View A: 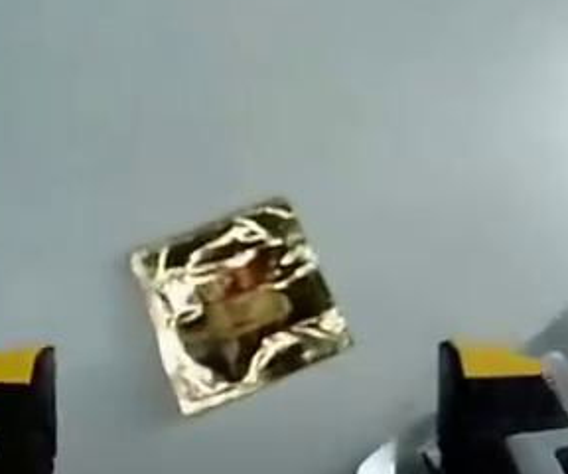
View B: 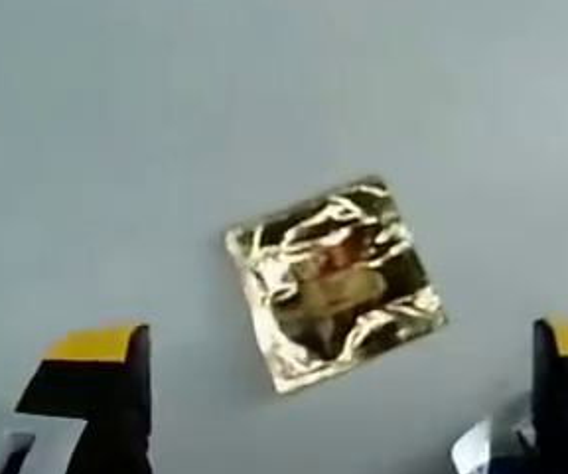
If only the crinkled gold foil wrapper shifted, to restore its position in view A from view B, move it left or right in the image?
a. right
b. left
b
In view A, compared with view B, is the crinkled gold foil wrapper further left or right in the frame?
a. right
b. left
b
